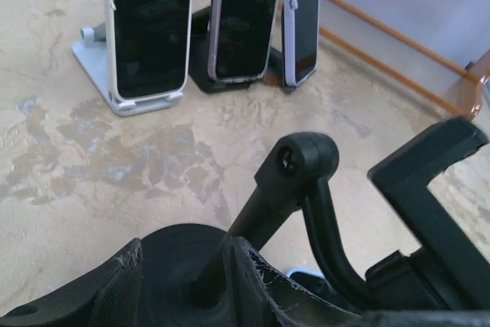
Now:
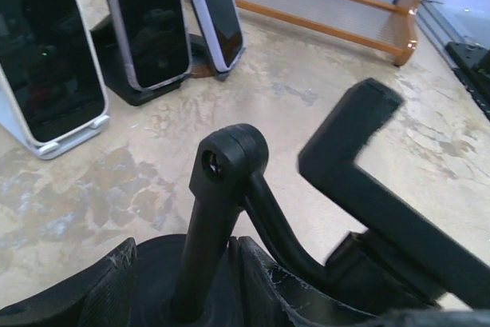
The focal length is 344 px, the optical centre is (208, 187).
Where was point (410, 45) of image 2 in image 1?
[473, 110]
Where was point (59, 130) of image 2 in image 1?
[140, 92]
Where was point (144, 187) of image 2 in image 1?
[198, 163]
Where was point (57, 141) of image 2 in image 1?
[135, 102]
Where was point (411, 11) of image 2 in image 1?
[482, 79]
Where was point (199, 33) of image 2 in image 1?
[279, 48]
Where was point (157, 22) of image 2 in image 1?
[248, 26]
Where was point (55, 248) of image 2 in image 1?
[111, 190]
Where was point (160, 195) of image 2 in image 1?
[210, 174]
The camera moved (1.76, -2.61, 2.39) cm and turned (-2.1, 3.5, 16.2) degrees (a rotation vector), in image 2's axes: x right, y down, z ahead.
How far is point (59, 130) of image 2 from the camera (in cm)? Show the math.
In image 1: (140, 92)
Lens distortion: small
With the camera's turn undone = (140, 92) rotated by (2.1, -3.5, -16.2) degrees = (91, 103)
Disparity in x = 91 - 59 = 32 px
Pixels from centre = 91 - 208 = -117 px
Depth = (focal length * move right - pixels from centre * move ahead) / disparity = (344 * 1.76 - (-117) * 2.39) / 32 = (605.44 - (-279.63)) / 32 = 885.07 / 32 = 27.7 cm
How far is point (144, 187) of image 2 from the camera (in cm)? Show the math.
In image 1: (198, 163)
Lens distortion: small
With the camera's turn undone = (198, 163) rotated by (2.1, -3.5, -16.2) degrees = (169, 157)
Disparity in y = 157 - 187 = -30 px
Pixels from centre = 157 - 187 = -30 px
Depth = (focal length * move down - pixels from centre * move ahead) / disparity = (344 * (-2.61) - (-30) * 2.39) / (-30) = (-897.84 - (-71.7)) / (-30) = -826.14 / (-30) = 27.5 cm
